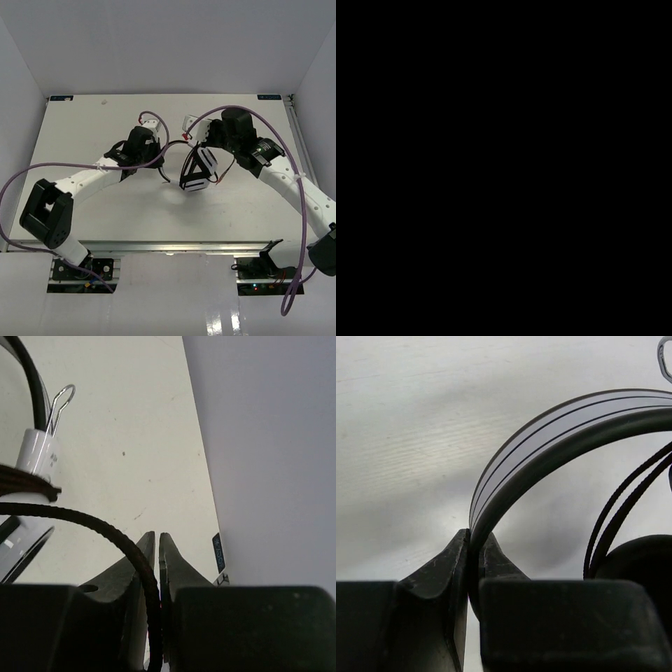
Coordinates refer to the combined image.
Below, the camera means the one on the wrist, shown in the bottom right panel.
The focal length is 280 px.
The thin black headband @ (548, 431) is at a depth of 4.5 inches.
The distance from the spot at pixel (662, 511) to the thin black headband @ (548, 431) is 11.9 inches.
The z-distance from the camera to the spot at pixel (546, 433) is 4.5 inches.
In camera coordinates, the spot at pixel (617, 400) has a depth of 4.4 inches.
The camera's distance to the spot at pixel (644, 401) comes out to 4.3 inches.
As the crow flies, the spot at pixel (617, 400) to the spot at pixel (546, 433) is 1.2 inches.
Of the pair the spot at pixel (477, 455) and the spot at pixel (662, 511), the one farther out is the spot at pixel (662, 511).
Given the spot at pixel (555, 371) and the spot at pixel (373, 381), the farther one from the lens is the spot at pixel (555, 371).
